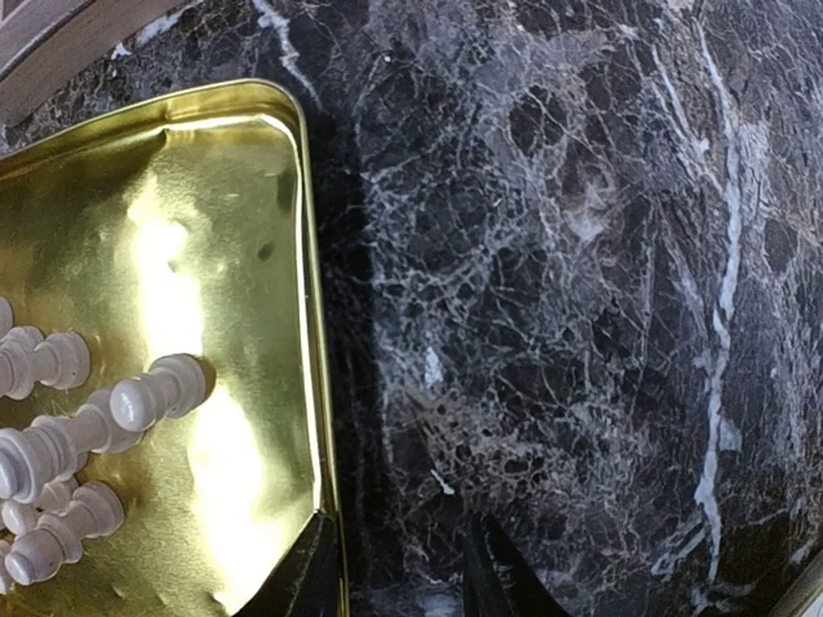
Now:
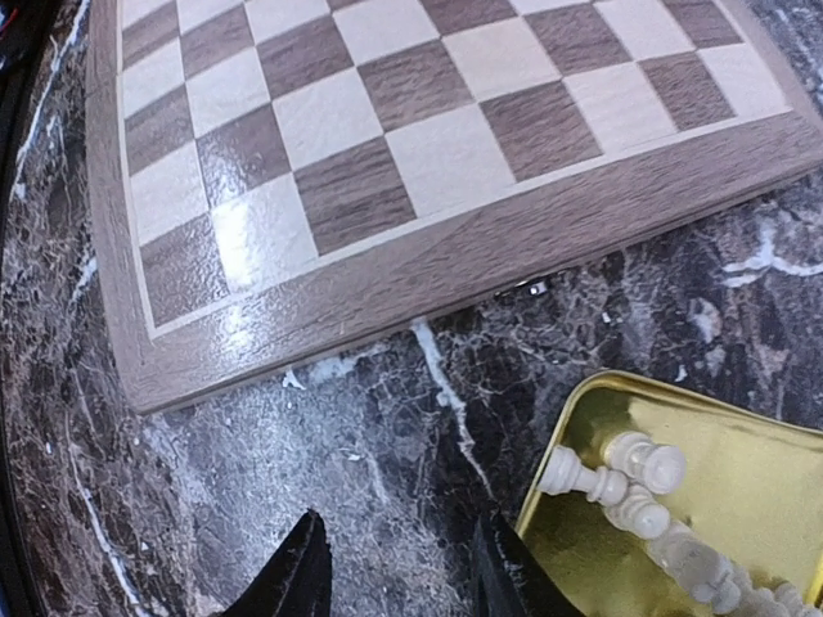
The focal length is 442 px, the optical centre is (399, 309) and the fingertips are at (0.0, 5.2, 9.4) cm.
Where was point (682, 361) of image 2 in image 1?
out of view
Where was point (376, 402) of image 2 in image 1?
[195, 42]
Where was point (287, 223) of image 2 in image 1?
out of view
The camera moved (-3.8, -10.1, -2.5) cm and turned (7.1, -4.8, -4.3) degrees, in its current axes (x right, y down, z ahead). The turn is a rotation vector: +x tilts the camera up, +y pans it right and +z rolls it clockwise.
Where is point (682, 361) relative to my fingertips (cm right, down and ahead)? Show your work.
Same point in image 1: out of view, so can't triangulate
Depth by eye ≈ 13.2 cm
Right of the camera ≈ 9.9 cm
Down from the camera ≈ 1.8 cm
Offset = (right, down, depth) - fingertips = (9.9, 1.8, 13.2) - (0.0, 5.2, 9.4) = (9.9, -3.4, 3.8) cm
Between the fingers? no
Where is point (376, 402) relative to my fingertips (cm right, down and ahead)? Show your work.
Same point in image 1: (195, 42)
Lens distortion: too large to triangulate
Depth by eye ≈ 14.4 cm
Right of the camera = (x - centre x) · depth / focal length = (376 - 399) · 14.4 / 442 = -0.7 cm
Down from the camera = (y - centre y) · depth / focal length = (402 - 309) · 14.4 / 442 = 3.0 cm
Offset = (right, down, depth) - fingertips = (-0.7, 3.0, 14.4) - (0.0, 5.2, 9.4) = (-0.7, -2.2, 5.0) cm
Between the fingers? no
